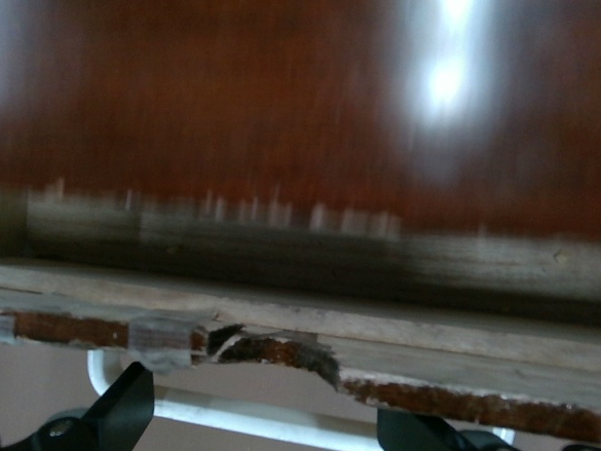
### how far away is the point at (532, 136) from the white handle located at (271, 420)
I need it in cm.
14.5

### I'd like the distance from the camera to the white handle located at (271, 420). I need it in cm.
16.7

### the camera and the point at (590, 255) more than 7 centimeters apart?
Yes

